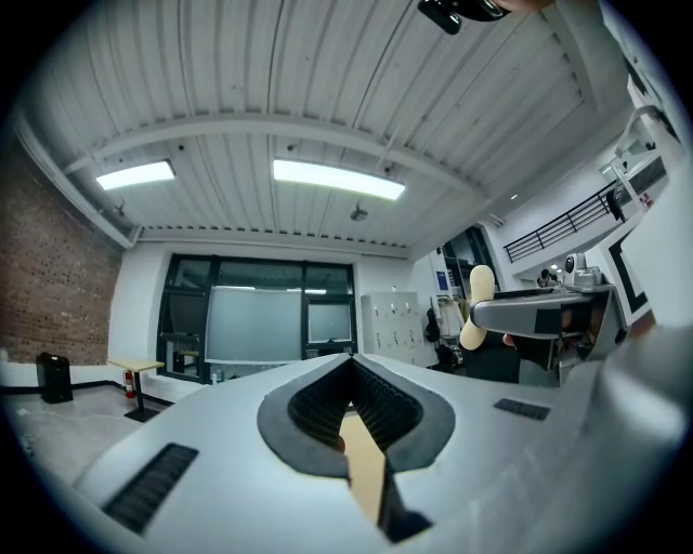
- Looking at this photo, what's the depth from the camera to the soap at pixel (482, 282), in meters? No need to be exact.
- 0.12 m
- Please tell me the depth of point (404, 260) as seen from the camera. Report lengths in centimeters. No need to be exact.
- 327 cm
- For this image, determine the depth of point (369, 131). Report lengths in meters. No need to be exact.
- 1.13 m
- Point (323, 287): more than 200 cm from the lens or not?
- Yes
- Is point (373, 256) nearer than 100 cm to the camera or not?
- No
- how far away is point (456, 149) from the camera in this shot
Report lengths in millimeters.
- 1218 mm
